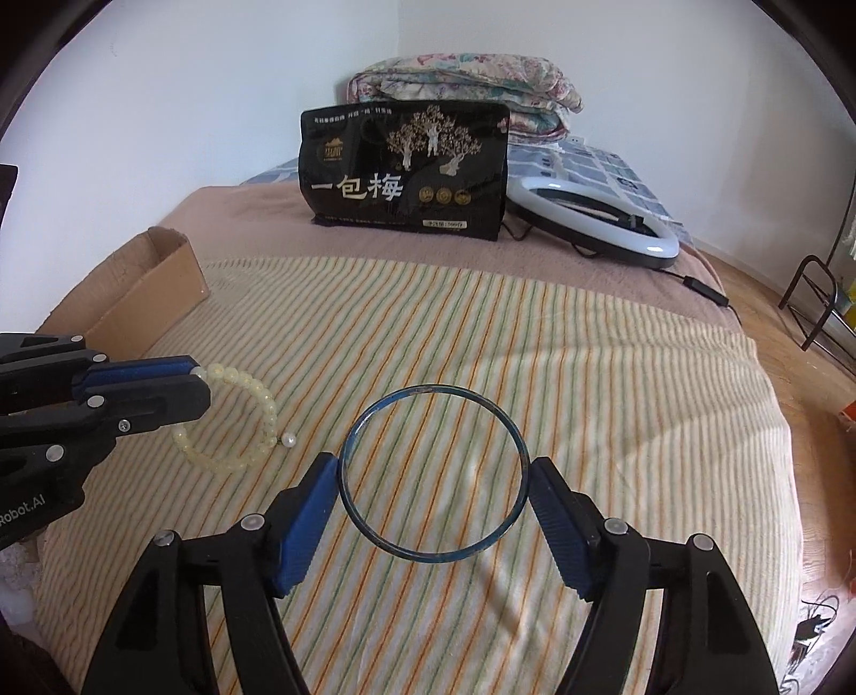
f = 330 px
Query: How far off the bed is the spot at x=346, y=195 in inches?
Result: 1.4
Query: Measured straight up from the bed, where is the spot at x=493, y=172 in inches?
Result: 2.8
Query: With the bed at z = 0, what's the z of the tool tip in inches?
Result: 1.4
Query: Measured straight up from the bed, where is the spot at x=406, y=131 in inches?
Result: 4.1
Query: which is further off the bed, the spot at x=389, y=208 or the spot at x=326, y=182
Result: spot at x=326, y=182
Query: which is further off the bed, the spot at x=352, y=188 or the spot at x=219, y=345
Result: spot at x=352, y=188
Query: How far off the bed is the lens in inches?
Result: 6.2
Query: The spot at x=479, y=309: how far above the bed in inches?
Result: 0.0
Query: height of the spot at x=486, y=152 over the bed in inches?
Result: 3.5
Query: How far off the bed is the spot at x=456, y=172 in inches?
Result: 2.6
